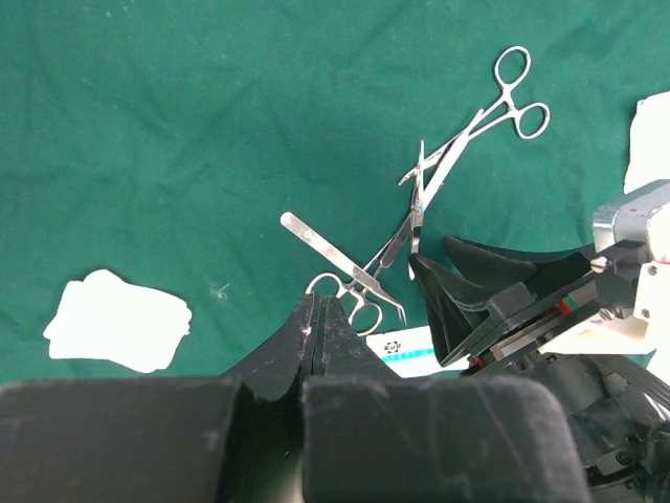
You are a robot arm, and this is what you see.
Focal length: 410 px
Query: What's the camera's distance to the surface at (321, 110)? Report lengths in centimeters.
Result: Depth: 25.2 cm.
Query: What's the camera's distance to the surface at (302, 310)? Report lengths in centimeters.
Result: Depth: 12.4 cm.
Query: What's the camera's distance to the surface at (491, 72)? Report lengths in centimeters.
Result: Depth: 27.4 cm.
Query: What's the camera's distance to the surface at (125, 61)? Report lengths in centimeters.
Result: Depth: 21.5 cm.
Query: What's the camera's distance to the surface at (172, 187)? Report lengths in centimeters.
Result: Depth: 24.2 cm.
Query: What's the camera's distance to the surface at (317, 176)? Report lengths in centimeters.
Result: Depth: 26.4 cm.
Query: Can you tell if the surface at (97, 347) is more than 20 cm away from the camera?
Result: yes
